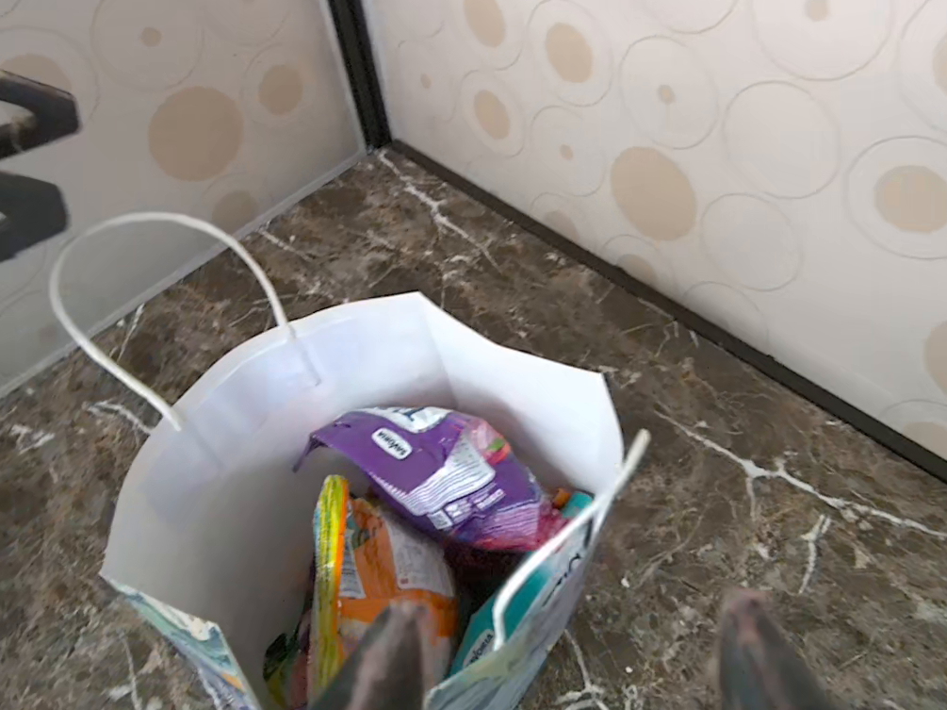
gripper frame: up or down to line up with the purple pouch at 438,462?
Down.

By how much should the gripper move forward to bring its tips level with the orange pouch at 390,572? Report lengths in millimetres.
Approx. 168 millimetres.

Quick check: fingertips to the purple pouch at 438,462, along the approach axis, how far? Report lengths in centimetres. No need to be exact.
Approx. 18 centimetres.

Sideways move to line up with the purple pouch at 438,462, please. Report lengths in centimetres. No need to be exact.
Left: 7 centimetres.

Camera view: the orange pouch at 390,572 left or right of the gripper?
Left.

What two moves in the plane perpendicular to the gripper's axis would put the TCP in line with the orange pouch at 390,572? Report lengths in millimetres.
Left: 94 millimetres; down: 193 millimetres.

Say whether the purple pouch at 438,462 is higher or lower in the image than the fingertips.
Higher.

